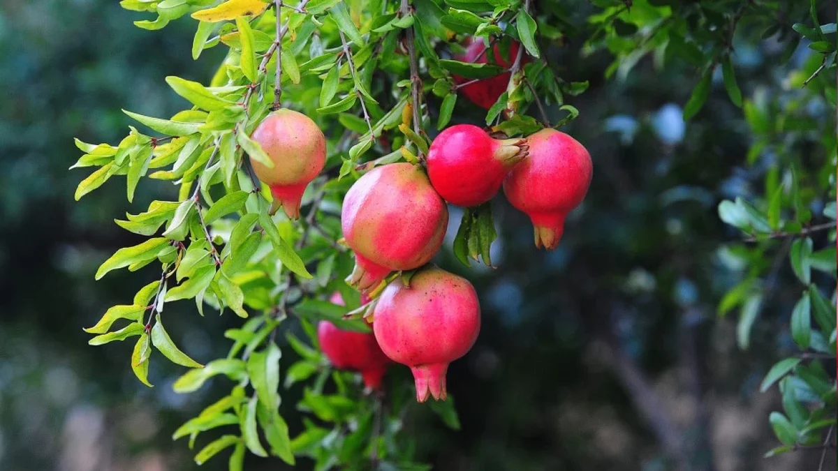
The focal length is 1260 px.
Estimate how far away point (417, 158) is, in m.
0.961
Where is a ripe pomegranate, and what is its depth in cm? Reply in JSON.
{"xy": [427, 325], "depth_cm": 94.4}
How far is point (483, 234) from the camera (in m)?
1.011
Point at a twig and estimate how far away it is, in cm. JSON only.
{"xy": [355, 80], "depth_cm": 95.2}
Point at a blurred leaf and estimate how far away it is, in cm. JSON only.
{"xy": [170, 347], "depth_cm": 94.6}
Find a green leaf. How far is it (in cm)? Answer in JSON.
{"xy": [166, 125], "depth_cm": 93.6}
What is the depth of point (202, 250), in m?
0.947
